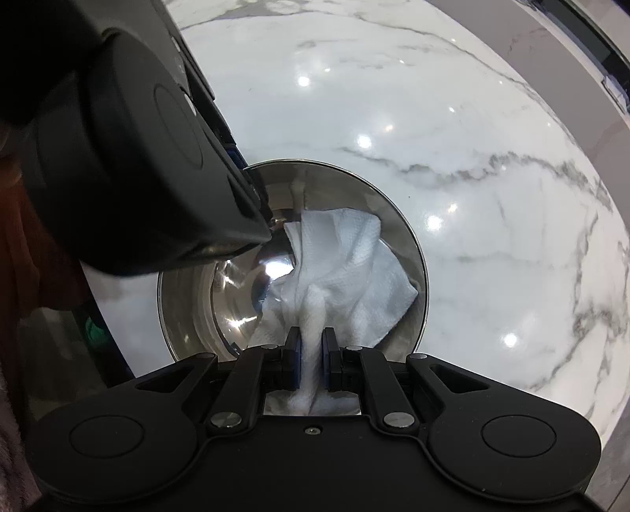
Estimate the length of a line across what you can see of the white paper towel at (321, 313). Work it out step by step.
Actual size ≈ 6.3 cm
Edges: (266, 296), (387, 333)
Size in the image = √((387 − 266)² + (333 − 296)²) = 127 px
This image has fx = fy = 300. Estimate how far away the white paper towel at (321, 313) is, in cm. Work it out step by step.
Depth = focal length × actual size / size in the image = 300 × 6.3 / 127 = 14.9 cm
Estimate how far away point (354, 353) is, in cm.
10.2
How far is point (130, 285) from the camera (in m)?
0.199
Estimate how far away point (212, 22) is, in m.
0.266
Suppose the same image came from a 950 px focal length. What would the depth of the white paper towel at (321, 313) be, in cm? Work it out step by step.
Depth = focal length × actual size / size in the image = 950 × 6.3 / 127 = 47.1 cm
